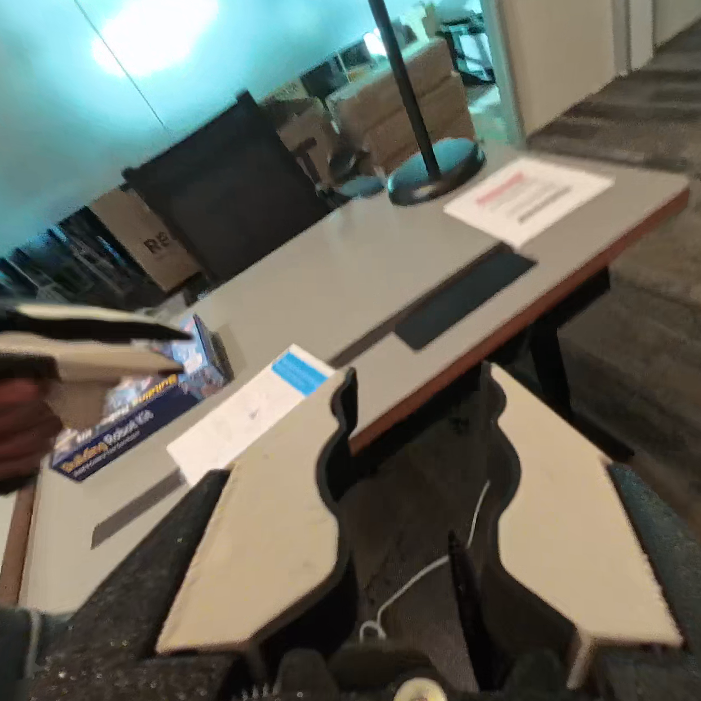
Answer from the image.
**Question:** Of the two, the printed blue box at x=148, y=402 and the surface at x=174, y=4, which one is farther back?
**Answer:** the surface at x=174, y=4

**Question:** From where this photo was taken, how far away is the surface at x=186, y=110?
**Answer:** around 2.5 m

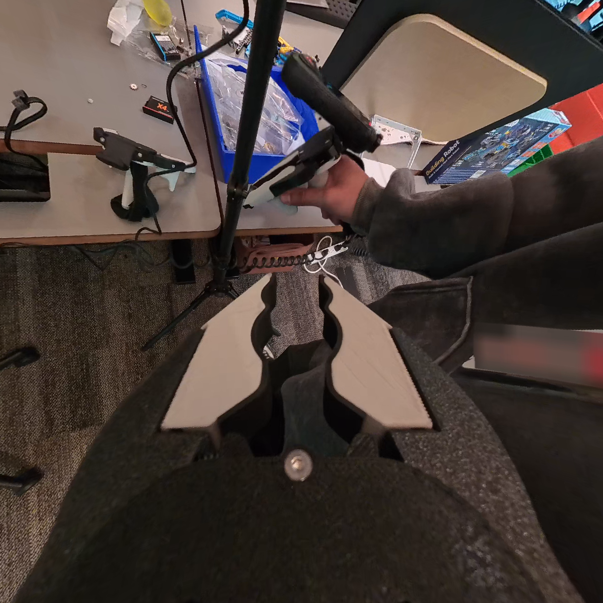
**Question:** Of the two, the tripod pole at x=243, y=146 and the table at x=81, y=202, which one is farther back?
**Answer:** the table

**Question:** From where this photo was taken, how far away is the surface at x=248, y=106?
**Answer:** around 0.3 m

